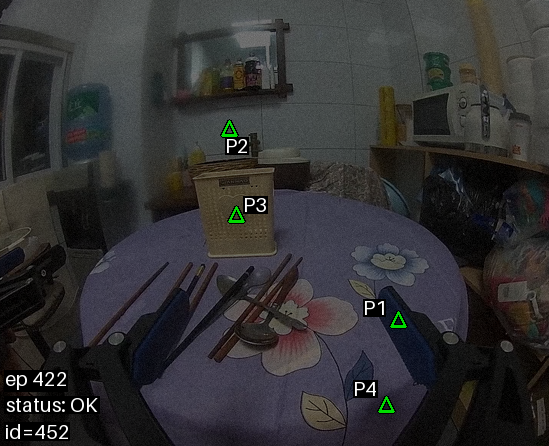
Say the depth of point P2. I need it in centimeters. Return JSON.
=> {"estimate_cm": 137.8}
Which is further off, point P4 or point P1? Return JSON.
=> {"estimate": "point P4"}
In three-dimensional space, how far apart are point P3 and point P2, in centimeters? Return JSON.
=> {"estimate_cm": 115.1}
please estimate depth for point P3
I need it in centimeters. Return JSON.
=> {"estimate_cm": 40.7}
